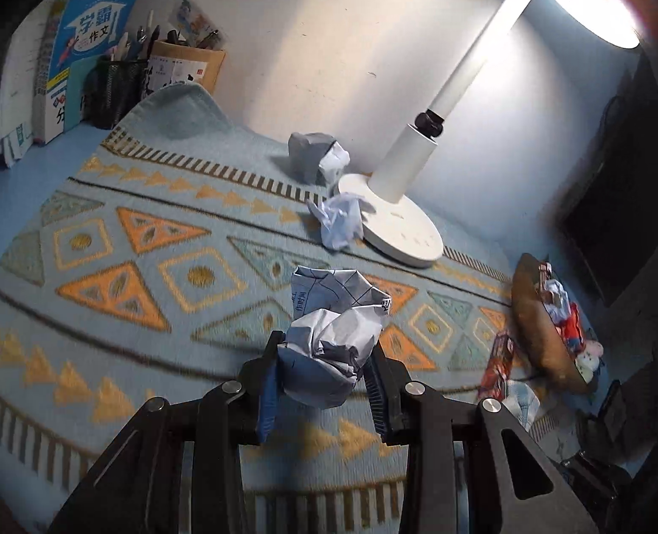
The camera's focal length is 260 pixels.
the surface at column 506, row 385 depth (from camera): 19.3 centimetres.
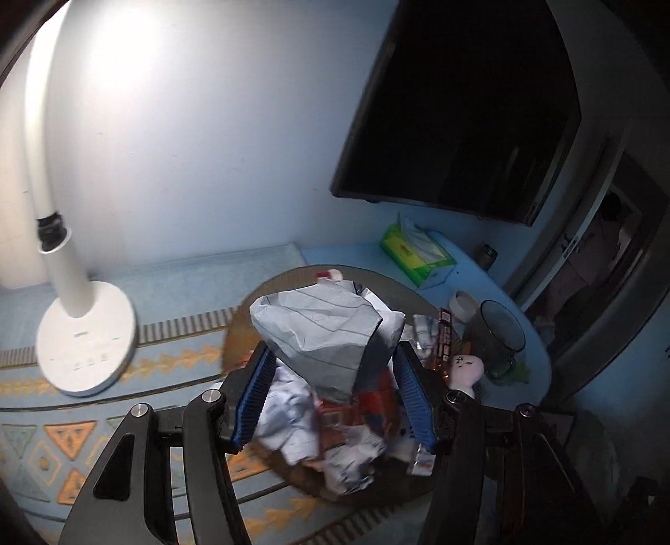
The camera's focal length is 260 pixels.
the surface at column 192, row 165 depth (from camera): 25.6 centimetres.
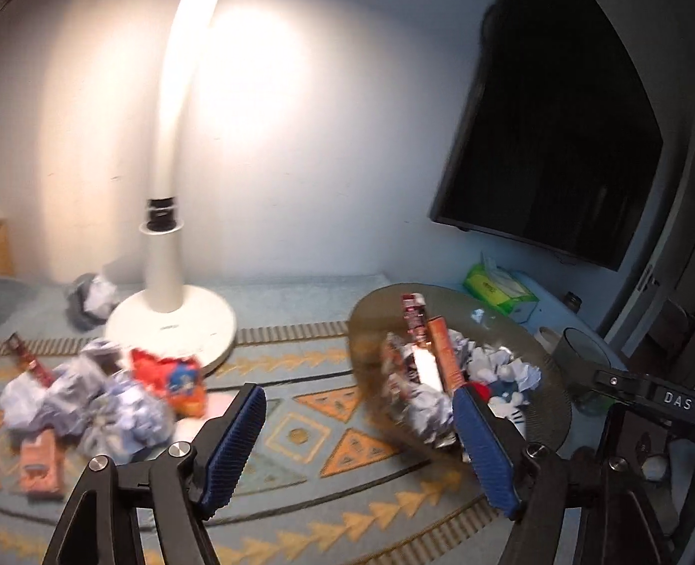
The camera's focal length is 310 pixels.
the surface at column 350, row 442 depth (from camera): 26.1 centimetres.
